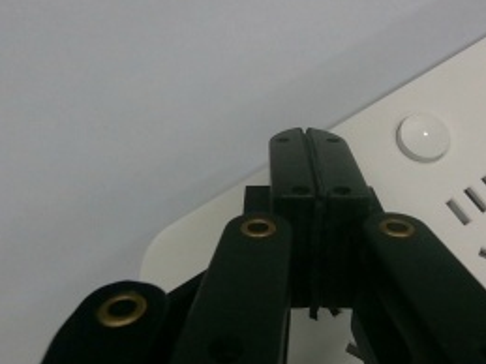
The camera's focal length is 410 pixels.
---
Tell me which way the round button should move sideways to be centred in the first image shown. Left
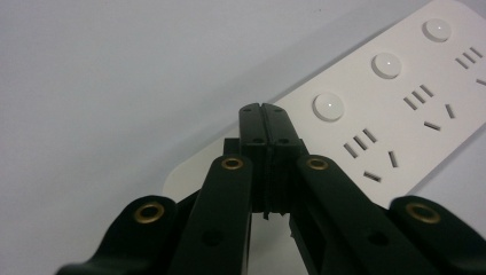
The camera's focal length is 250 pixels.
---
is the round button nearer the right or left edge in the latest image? Right
